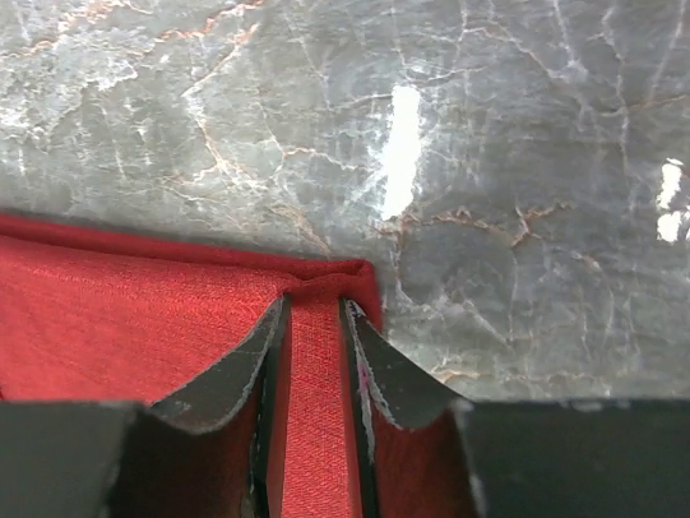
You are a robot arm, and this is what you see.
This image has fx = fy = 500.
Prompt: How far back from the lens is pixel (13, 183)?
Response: 21.3 centimeters

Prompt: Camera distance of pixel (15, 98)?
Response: 19.1 centimeters

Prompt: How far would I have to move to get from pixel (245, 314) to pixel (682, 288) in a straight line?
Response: 12.2 centimeters

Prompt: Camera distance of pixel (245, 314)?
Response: 16.7 centimeters

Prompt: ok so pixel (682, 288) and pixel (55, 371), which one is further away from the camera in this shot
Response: pixel (55, 371)

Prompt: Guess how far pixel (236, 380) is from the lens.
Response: 8.8 centimeters

